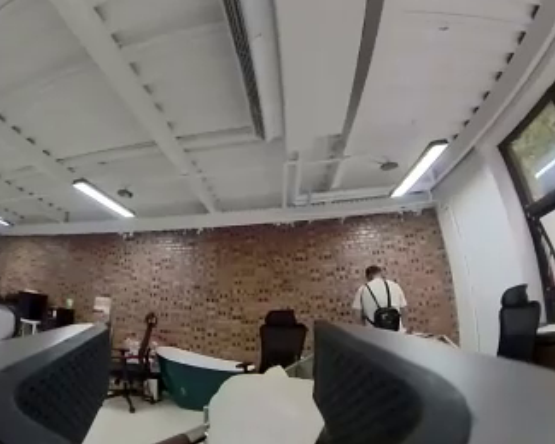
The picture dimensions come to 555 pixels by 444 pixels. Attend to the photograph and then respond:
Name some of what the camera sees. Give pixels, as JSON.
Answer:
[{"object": "white cloth", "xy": [262, 429]}]

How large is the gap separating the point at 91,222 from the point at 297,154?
12.863 ft

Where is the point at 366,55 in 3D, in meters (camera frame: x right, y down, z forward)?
(0.684, -1.142, 1.630)

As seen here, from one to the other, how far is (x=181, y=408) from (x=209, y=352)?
0.90 m

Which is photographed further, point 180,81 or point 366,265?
point 366,265

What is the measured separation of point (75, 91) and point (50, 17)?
0.73 metres

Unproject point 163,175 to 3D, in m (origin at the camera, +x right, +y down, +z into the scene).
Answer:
(-1.464, -0.597, 3.056)

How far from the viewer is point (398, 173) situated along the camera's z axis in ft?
11.80

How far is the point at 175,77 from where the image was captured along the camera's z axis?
5.629 feet

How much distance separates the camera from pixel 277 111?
1871 mm

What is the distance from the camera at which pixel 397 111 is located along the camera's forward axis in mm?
2444

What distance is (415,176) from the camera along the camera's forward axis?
284.3cm

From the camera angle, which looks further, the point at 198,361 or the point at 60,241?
the point at 60,241

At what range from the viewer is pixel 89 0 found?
94.4cm

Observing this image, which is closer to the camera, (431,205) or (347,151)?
(347,151)

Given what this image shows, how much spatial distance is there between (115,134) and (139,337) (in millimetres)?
3056

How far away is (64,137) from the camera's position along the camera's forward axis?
6.799 ft

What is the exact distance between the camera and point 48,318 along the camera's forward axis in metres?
3.15
